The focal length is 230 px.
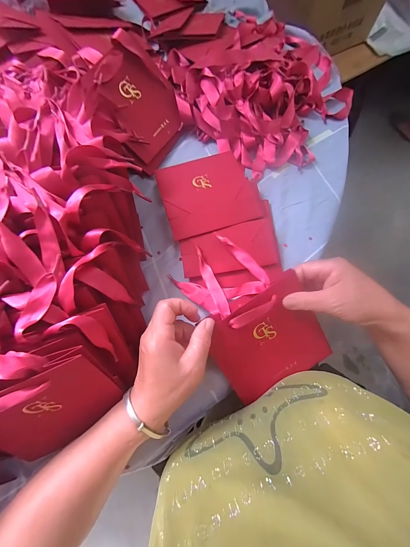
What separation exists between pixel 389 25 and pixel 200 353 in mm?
1734

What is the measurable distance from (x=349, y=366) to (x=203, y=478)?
1145 mm

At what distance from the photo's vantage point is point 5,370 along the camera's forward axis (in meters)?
0.189

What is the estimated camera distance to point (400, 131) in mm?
1677

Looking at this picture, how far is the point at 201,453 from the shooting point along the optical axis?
23.6 cm

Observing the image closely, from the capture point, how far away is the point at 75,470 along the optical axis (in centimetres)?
21.2

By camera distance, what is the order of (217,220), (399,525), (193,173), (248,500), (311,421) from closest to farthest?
(399,525) < (248,500) < (311,421) < (217,220) < (193,173)

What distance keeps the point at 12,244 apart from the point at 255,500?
30.9 cm

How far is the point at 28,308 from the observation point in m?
0.218

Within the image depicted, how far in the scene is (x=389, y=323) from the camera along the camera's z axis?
24.4 centimetres

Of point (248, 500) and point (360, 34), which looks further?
point (360, 34)

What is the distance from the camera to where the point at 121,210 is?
0.937ft

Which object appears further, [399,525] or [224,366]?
[224,366]

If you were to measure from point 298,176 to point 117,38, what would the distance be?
1.151 feet

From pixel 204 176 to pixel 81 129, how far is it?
179mm

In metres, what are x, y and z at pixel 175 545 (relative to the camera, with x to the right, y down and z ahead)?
(-0.023, 0.215, 0.181)

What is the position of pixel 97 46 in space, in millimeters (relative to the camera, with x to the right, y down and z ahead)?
(-212, -446, 448)

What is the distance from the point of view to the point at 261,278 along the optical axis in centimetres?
28.3

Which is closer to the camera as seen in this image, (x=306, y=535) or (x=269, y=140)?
(x=306, y=535)

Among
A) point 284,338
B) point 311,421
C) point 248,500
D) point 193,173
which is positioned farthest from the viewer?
point 193,173

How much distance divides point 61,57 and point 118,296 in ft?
1.369

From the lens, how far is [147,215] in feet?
1.205

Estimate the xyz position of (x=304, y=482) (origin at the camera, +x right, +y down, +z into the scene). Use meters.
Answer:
(0.079, 0.166, 0.181)
